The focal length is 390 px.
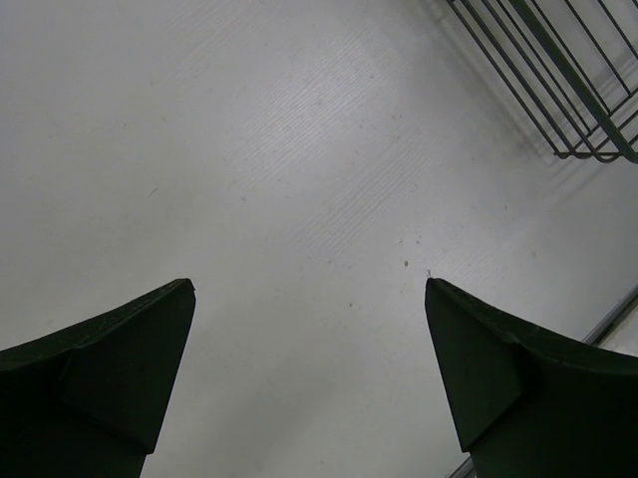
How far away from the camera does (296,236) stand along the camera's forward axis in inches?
14.87

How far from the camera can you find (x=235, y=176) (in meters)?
0.37

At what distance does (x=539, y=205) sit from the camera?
0.41 meters

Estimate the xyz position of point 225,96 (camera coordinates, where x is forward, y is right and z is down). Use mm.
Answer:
(361, -89, -138)

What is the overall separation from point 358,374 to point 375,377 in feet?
0.06

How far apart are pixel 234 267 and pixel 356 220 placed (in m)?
0.13

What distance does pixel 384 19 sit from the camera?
37.8 centimetres

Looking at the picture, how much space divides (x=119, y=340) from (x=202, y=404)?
0.31 m

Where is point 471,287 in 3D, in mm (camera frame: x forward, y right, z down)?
(403, 154, 44)

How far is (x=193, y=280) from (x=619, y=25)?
1.682 ft

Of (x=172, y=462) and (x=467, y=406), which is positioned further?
(x=172, y=462)

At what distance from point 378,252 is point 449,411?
7.42 inches

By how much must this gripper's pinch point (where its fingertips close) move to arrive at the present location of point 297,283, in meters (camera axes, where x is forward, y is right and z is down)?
(0.231, -0.018, 0.021)

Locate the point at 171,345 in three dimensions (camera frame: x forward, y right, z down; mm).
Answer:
(130, -50, 34)

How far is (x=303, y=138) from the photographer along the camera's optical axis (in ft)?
1.23

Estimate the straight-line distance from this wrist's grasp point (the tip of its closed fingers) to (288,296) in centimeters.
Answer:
23.4

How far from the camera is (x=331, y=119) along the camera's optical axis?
0.38m

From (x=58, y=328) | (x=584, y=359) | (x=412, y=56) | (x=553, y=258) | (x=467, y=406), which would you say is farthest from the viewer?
(x=553, y=258)

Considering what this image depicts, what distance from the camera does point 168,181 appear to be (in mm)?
358

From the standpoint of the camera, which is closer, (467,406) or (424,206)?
(467,406)

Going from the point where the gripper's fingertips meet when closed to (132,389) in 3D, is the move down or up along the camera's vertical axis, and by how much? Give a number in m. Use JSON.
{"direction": "down", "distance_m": 0.023}

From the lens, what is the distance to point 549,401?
0.07m

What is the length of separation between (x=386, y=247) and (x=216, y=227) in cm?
16.6

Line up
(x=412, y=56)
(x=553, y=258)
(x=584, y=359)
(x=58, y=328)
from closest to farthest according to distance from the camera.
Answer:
(x=584, y=359) → (x=58, y=328) → (x=412, y=56) → (x=553, y=258)

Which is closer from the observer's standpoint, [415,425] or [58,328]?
[58,328]

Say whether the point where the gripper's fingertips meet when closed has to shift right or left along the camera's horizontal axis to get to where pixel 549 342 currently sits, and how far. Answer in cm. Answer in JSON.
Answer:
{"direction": "right", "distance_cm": 5.5}

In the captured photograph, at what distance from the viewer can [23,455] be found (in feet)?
0.23
